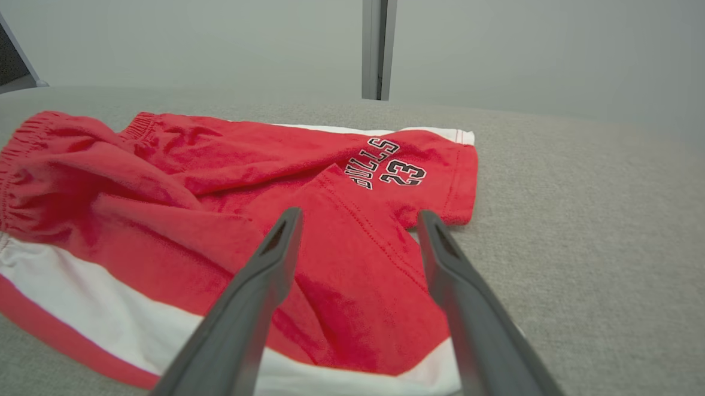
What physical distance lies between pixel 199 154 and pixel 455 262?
0.218 metres

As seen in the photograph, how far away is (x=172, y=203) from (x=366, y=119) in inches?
8.53

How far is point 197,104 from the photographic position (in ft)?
1.202

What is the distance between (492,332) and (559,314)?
11.4 centimetres

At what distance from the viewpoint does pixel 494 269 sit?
16.8 cm

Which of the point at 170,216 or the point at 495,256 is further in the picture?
the point at 495,256

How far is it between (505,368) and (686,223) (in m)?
0.259

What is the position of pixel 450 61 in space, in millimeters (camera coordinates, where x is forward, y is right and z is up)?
(592, 201, 278)

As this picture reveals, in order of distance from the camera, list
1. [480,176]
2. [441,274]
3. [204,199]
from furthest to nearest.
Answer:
[480,176], [204,199], [441,274]

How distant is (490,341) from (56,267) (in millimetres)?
211

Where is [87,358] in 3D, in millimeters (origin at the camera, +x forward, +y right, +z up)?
(134, -124, -75)

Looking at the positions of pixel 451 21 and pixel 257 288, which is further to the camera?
pixel 451 21

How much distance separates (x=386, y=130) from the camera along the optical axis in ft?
0.975

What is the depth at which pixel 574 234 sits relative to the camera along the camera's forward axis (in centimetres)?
18.8

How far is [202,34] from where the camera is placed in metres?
0.672

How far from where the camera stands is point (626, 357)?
5.15 inches

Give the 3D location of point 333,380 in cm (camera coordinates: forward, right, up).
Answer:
(11.1, -0.7, -7.0)

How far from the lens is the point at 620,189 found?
0.749 ft

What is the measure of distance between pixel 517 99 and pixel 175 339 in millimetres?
689

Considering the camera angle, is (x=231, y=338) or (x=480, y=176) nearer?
(x=231, y=338)

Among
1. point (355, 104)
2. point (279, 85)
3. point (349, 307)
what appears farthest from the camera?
point (279, 85)

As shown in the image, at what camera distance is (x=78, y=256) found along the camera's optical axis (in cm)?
16.1

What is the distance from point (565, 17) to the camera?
501mm
